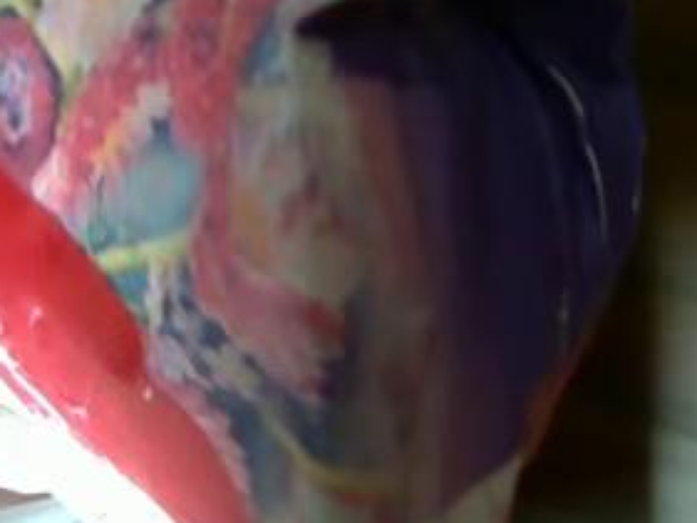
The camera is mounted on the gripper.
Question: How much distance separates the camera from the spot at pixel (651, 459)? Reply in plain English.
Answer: The estimated depth of the spot at pixel (651, 459) from the camera is 12.3 centimeters.

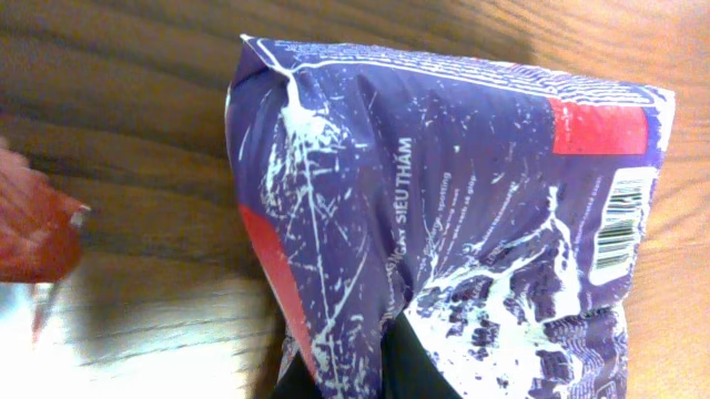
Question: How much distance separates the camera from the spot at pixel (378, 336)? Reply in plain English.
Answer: The estimated depth of the spot at pixel (378, 336) from the camera is 6.7 centimeters.

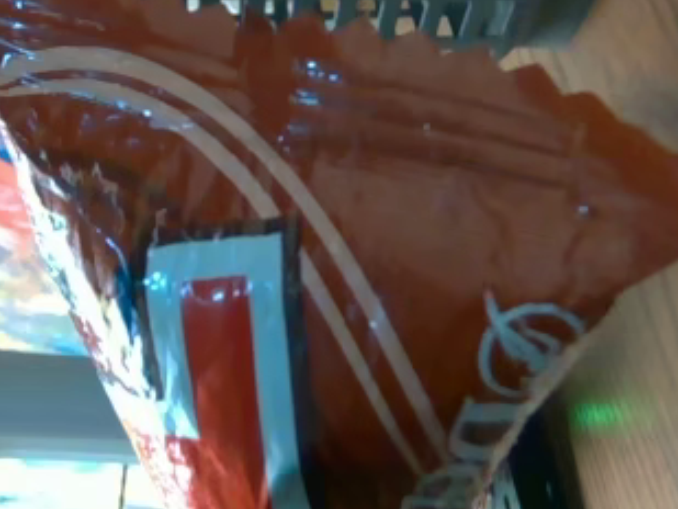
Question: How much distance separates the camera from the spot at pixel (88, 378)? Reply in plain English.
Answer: The estimated depth of the spot at pixel (88, 378) from the camera is 37.4 centimeters.

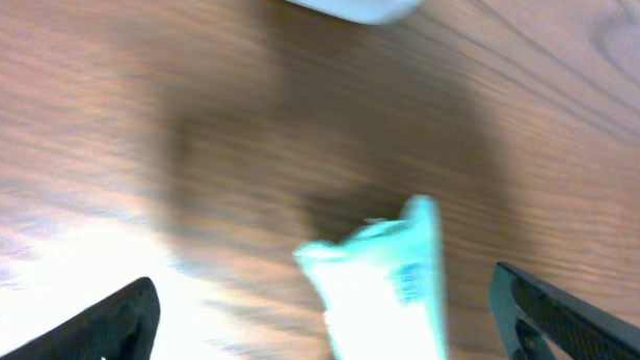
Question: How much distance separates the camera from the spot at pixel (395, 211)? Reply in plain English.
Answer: The estimated depth of the spot at pixel (395, 211) from the camera is 19.4 centimeters.

